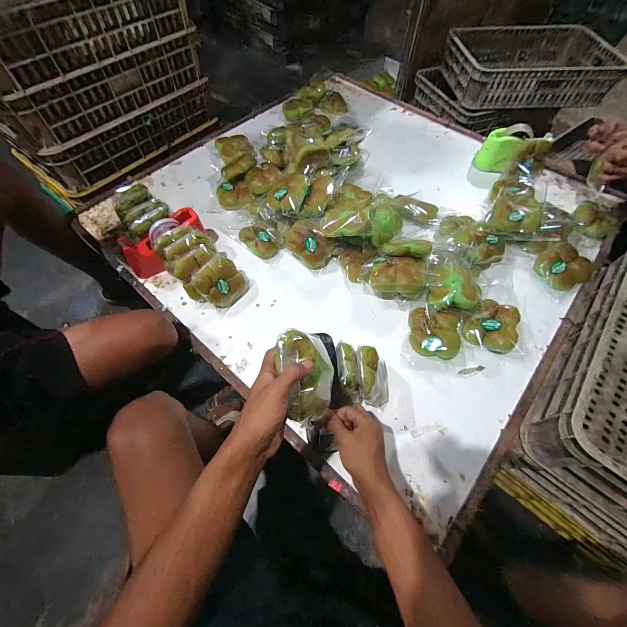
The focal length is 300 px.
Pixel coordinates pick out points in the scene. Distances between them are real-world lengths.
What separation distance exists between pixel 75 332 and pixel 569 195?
1319 millimetres

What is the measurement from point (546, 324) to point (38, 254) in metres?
1.443

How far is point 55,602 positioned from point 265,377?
80.6 cm

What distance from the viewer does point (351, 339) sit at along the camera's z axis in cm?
68.3

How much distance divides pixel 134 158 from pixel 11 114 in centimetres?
27.8

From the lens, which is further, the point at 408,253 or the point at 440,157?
the point at 440,157

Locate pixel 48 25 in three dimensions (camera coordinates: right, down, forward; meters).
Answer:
(-0.586, -0.637, 0.656)

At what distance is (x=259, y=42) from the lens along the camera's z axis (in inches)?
71.46

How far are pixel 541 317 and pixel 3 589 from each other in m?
1.374

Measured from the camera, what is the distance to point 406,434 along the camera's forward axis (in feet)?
1.906

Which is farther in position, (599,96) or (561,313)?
(599,96)

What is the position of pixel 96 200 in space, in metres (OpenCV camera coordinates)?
(-0.639, -0.333, 0.872)

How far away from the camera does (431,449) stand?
568 millimetres

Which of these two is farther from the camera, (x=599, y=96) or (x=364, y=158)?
(x=599, y=96)

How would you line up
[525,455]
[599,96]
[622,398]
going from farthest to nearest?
1. [599,96]
2. [622,398]
3. [525,455]

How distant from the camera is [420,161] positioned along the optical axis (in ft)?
3.389

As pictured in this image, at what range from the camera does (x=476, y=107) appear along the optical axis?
3.763 feet

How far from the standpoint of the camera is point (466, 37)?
129.8cm

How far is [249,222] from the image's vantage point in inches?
32.17

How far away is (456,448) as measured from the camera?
0.565m

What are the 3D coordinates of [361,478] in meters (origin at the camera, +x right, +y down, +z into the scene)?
(0.067, 0.231, 0.414)

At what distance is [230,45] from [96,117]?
154.0cm

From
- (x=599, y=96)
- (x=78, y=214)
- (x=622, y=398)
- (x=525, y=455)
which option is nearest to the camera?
(x=525, y=455)
